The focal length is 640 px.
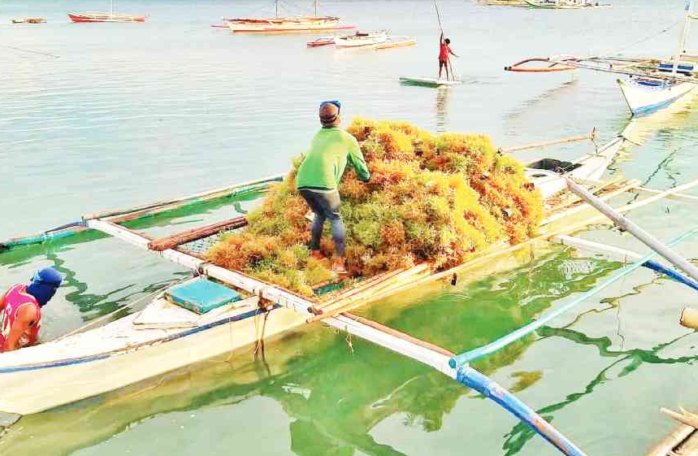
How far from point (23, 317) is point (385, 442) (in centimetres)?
390

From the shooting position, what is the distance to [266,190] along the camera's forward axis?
13.0 meters

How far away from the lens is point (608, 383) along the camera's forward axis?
25.6 ft

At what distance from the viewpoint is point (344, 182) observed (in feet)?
28.3

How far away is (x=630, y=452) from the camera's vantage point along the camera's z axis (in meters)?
6.60

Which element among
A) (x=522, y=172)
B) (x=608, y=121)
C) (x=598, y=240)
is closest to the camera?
(x=522, y=172)

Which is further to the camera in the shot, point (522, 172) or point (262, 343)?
point (522, 172)

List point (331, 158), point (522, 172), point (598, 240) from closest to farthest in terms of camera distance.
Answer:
1. point (331, 158)
2. point (522, 172)
3. point (598, 240)

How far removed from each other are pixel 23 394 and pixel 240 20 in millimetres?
67335

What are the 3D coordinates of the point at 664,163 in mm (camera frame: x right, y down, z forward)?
(8597, -1774, 18438)

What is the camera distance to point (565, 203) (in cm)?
1095

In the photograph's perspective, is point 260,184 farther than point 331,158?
Yes

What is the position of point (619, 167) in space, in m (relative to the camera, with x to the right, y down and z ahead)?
(7.29, -1.66, 18.12)

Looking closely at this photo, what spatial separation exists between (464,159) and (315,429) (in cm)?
443

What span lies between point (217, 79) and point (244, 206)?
22430 millimetres

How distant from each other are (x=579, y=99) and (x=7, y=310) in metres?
28.4

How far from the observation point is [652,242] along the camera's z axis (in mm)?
6817

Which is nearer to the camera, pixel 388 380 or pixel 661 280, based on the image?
pixel 388 380

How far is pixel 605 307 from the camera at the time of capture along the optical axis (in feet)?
31.8

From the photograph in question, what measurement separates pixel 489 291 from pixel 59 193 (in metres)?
9.47

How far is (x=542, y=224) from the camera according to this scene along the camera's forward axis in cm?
971

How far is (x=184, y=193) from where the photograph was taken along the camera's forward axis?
14.4m

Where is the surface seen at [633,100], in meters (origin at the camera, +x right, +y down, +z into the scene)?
(10.44, -4.72, 24.65)
